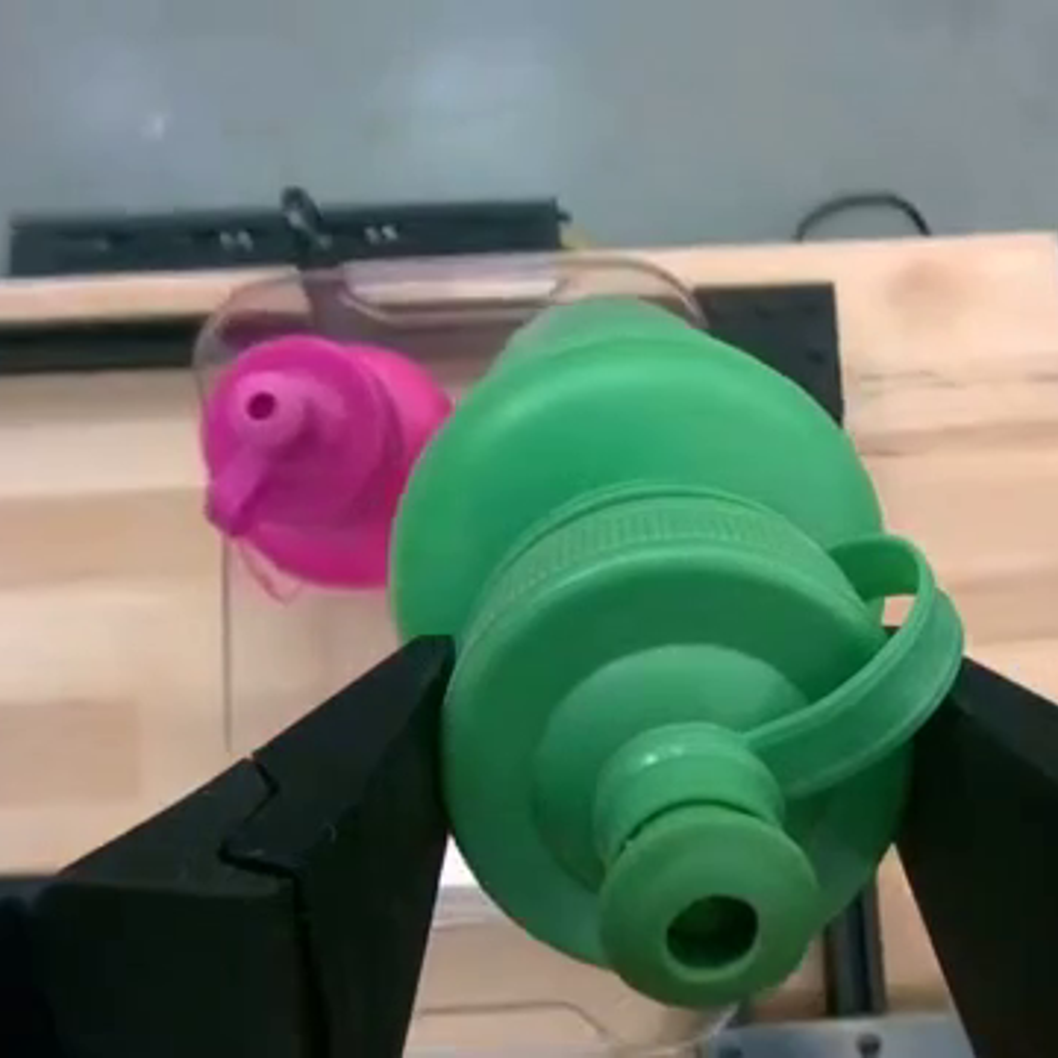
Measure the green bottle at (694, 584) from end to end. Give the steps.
Actual size ≈ 7.2 cm
Endpoints: (503, 910), (807, 393)
Size in pixels = √((807 − 503)² + (910 − 393)²) = 600 px
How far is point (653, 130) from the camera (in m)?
1.34
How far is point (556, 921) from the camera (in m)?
0.10
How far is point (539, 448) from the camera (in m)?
0.12
